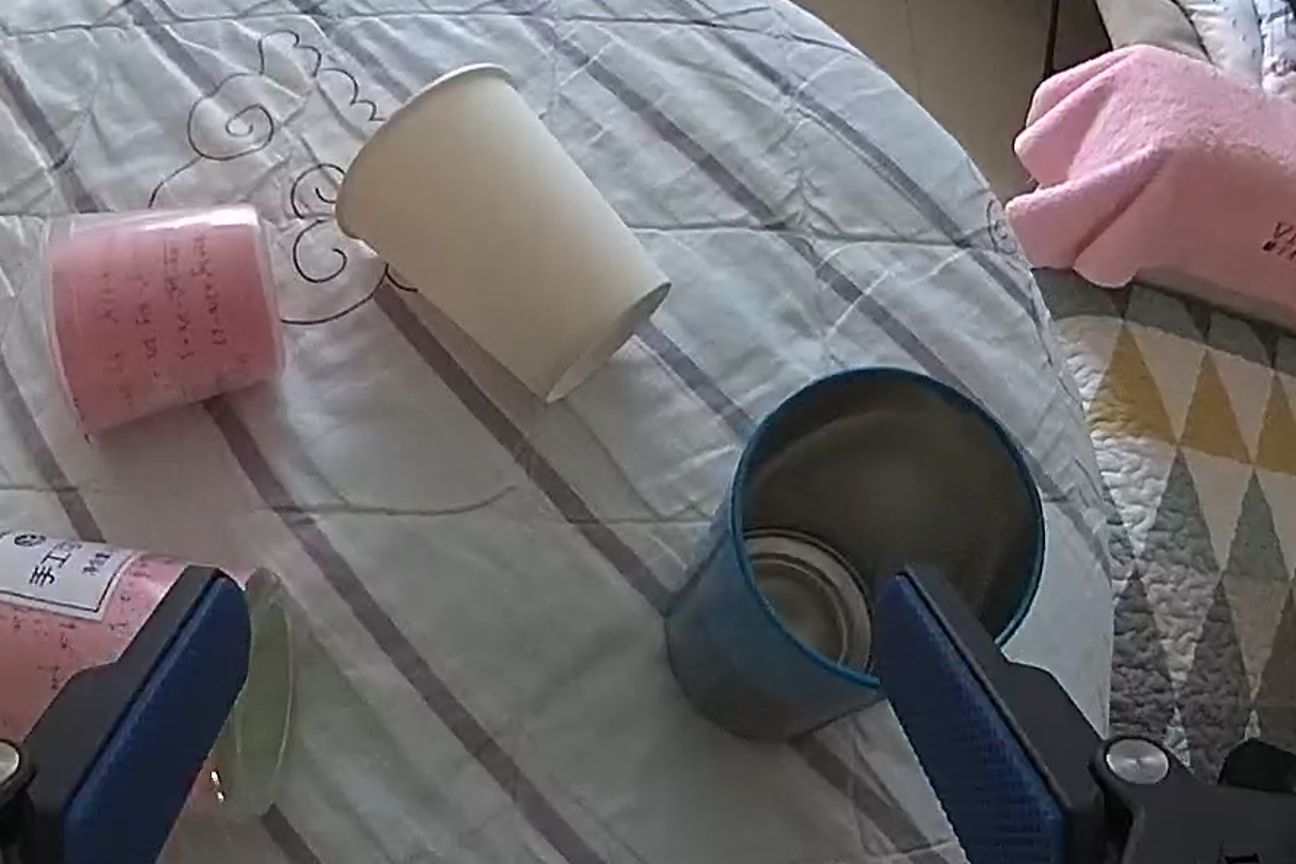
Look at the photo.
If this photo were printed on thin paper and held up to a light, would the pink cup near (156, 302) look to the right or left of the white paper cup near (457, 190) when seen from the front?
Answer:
left
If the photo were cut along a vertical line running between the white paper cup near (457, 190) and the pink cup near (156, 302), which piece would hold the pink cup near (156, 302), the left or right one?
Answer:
left
